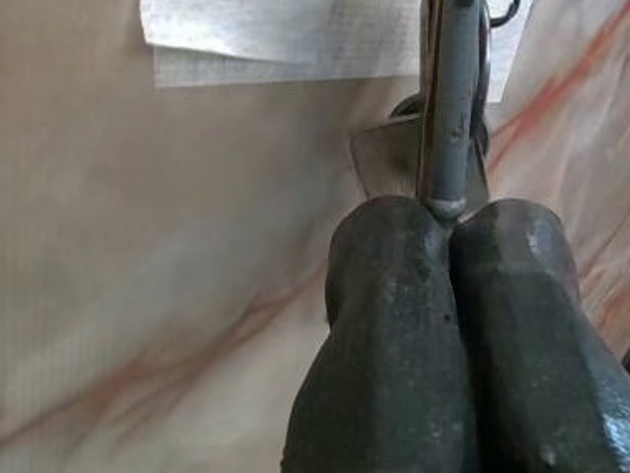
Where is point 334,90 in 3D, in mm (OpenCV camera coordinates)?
(3, -26, 120)

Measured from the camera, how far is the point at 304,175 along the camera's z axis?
128mm

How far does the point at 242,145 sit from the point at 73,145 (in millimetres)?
29

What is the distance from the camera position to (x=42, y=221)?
9.8 cm

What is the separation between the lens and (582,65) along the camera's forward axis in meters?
0.186

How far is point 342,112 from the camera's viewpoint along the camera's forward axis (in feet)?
0.409

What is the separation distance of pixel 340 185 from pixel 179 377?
2.01 inches

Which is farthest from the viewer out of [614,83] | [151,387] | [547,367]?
[614,83]

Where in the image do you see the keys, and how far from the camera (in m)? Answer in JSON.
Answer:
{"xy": [443, 121], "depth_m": 0.103}

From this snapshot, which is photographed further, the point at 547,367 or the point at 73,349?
the point at 73,349

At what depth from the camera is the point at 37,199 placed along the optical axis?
0.313 ft

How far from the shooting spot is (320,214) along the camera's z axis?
0.460 feet

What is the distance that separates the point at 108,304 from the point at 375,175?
0.051 meters

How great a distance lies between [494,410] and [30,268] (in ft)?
0.232

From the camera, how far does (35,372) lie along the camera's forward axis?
0.114 m

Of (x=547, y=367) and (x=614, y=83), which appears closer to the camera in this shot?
(x=547, y=367)

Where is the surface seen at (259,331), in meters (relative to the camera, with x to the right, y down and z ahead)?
(-0.012, 0.021, 0.151)

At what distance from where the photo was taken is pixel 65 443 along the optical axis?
0.422 feet
